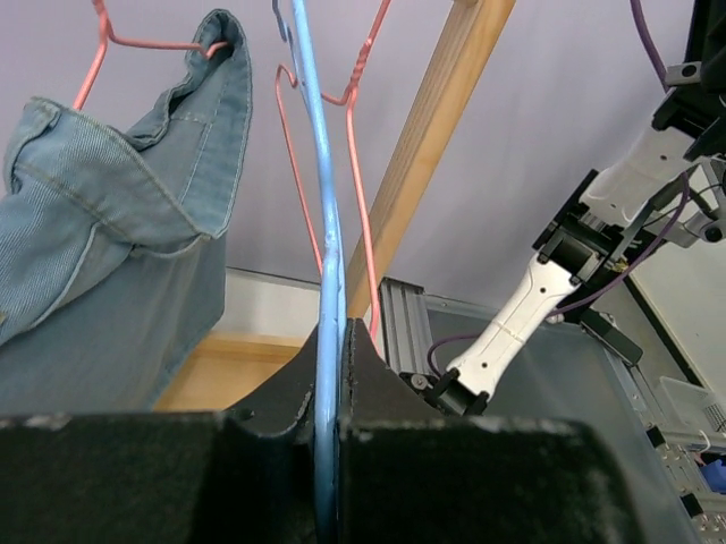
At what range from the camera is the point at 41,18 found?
0.541 m

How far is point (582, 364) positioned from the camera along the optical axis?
90.8cm

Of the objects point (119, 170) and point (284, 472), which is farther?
point (119, 170)

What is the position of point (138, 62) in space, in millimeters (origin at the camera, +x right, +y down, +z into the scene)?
(-293, -283, 583)

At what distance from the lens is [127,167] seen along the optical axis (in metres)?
0.241

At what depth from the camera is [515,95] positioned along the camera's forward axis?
62.6 cm

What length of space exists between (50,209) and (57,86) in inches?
19.63

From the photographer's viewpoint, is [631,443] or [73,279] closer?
[73,279]

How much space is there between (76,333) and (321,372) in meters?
0.253

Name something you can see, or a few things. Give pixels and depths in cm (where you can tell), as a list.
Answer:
- skirt (114, 239): 27.3 cm
- blue wire (330, 249)

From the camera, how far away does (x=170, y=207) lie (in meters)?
0.277

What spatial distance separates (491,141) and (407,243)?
23.6 centimetres

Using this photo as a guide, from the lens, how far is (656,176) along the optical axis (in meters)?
0.444

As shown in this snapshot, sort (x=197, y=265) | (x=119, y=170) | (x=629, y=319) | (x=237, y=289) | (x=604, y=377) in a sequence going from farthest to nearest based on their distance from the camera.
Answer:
(x=629, y=319) → (x=604, y=377) → (x=237, y=289) → (x=197, y=265) → (x=119, y=170)

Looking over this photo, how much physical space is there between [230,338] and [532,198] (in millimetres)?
540

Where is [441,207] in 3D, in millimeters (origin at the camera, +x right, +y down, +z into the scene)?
(139, -119, 768)

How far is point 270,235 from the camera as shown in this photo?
800mm

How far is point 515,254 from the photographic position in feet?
2.791
